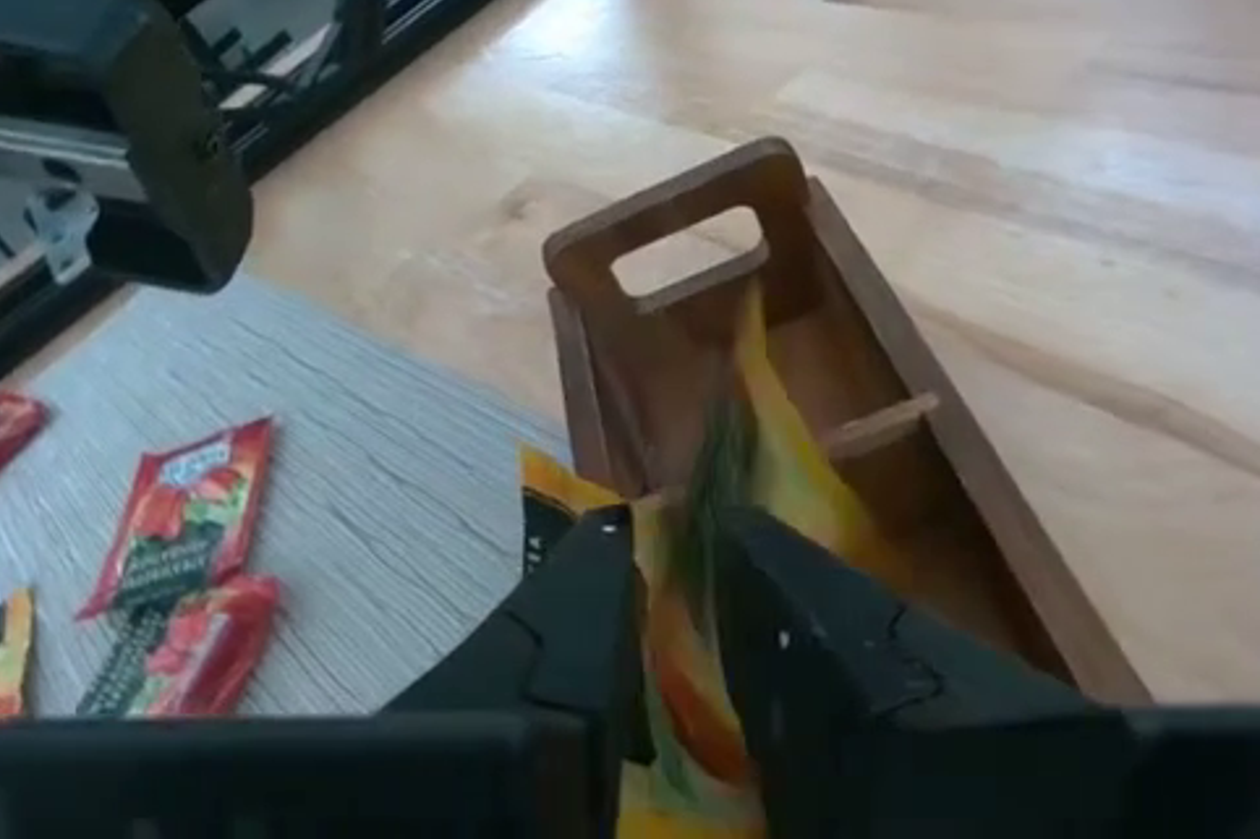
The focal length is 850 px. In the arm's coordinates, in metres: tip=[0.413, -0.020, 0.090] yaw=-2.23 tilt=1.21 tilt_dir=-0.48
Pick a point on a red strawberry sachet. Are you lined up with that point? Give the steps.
Red strawberry sachet: pixel (6, 419)
Where the gripper would land if lowered vertically: (837, 786)
Error right in the picture ≈ -0.361 m
Error up in the picture ≈ 0.225 m
Picture right, in the arm's axes = (cos(yaw), sin(yaw)) = (cos(-2.23), sin(-2.23)) = (-0.612, -0.790)
Picture up, in the arm's axes = (-sin(yaw), cos(yaw)) = (0.790, -0.612)
Move = error right · picture right + error up · picture up = -0.361 · (-0.612, -0.790) + 0.225 · (0.790, -0.612) = (0.399, 0.147) m
Target = tip + move = (0.413, -0.020) + (0.399, 0.147) = (0.812, 0.127) m
Length of the move = √(0.399² + 0.147²) = 0.425 m
Lined up (within 0.02 m)? 0.425 ≥ 0.02, so no
